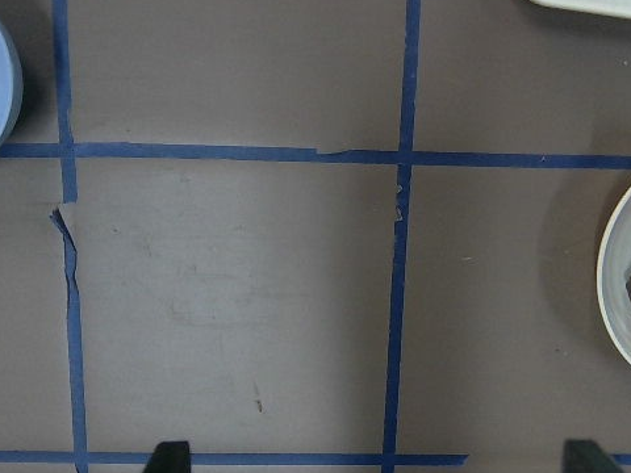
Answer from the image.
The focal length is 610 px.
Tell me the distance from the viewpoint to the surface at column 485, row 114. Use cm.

Looking through the camera, the surface at column 485, row 114 is about 43.7 cm away.

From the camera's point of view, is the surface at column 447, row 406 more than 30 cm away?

Yes.

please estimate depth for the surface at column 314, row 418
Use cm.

In camera coordinates, the surface at column 314, row 418 has a depth of 47.5 cm.

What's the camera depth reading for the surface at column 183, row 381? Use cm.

Seen from the camera, the surface at column 183, row 381 lies at a depth of 46.7 cm.

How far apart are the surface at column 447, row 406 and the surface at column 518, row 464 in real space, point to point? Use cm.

The distance of the surface at column 447, row 406 from the surface at column 518, row 464 is about 7.8 cm.

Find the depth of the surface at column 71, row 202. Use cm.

The estimated depth of the surface at column 71, row 202 from the camera is 44.1 cm.

